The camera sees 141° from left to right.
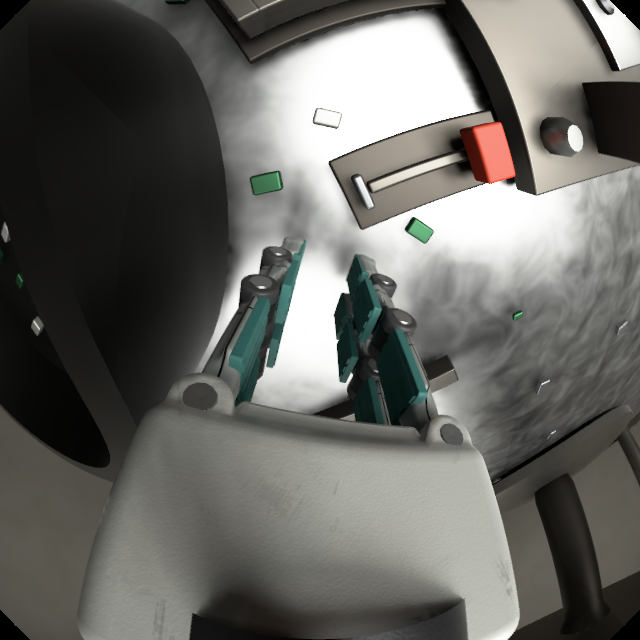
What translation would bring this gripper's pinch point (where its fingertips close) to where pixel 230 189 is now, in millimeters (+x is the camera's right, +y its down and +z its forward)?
(-62, -77, 10)

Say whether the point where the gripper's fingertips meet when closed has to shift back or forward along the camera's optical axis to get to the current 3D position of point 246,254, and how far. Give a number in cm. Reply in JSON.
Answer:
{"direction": "forward", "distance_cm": 3.8}

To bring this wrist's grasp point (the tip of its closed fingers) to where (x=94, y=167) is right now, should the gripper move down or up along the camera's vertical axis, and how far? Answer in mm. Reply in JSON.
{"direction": "up", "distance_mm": 29}

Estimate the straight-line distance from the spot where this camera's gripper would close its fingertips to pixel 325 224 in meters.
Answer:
0.058

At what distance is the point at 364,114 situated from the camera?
0.128 meters

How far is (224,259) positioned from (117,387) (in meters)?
0.121

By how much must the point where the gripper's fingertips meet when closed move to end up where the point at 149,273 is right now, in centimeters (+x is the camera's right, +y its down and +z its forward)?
(-6.4, -0.3, -6.7)

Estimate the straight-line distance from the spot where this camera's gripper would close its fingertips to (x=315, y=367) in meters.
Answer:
0.119

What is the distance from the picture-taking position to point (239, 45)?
0.089 m

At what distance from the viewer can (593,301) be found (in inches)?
7.68

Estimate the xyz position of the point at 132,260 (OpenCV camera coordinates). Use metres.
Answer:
(-0.063, -0.020, 0.070)

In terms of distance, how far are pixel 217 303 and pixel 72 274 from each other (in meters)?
0.136

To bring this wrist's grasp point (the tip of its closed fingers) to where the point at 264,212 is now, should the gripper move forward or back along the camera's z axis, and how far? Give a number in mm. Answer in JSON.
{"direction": "forward", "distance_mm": 20}

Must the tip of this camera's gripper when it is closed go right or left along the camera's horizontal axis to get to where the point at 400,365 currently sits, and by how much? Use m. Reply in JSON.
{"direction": "right", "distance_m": 0.027}

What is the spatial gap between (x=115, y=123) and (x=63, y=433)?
0.340 meters

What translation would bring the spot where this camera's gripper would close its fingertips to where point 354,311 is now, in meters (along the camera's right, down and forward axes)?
(0.017, 0.010, -0.020)

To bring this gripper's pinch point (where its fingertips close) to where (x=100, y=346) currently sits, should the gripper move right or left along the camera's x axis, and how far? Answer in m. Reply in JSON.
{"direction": "left", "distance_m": 0.065}

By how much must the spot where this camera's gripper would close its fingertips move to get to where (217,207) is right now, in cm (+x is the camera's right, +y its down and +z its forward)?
(-6.1, -5.3, -1.1)

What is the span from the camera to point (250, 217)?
0.170 m

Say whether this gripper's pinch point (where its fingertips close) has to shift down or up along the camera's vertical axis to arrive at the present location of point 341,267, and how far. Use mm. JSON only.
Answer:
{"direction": "up", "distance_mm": 25}
